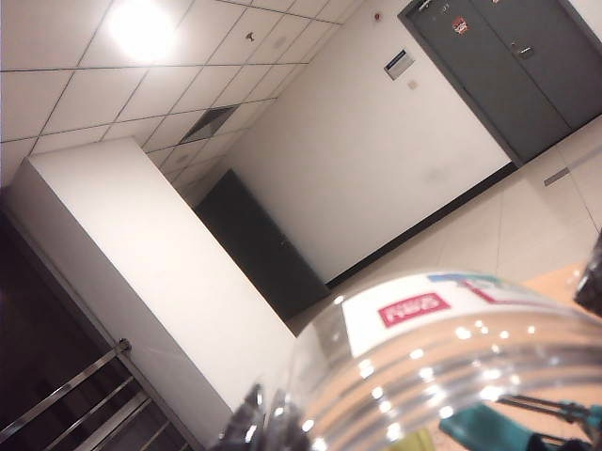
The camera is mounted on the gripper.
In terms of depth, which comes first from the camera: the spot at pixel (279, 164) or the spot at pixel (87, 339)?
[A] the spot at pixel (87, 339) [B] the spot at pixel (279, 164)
A

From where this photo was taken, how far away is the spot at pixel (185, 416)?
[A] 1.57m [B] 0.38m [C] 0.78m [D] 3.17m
D

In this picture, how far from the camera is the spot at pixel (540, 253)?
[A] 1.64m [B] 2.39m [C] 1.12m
B

